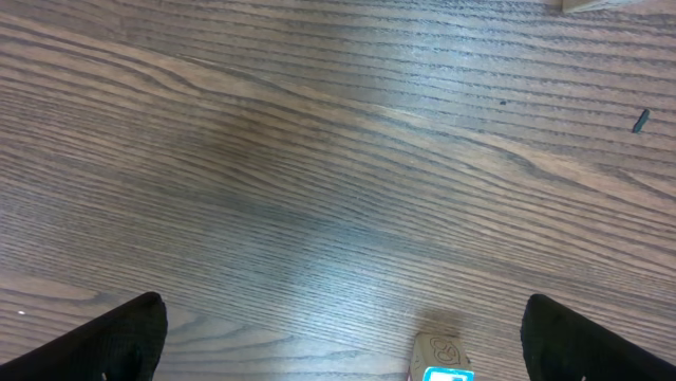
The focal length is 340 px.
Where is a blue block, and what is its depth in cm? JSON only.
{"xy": [444, 364], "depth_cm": 21.2}
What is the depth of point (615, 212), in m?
0.207
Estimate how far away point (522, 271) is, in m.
0.221
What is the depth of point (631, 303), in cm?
22.6
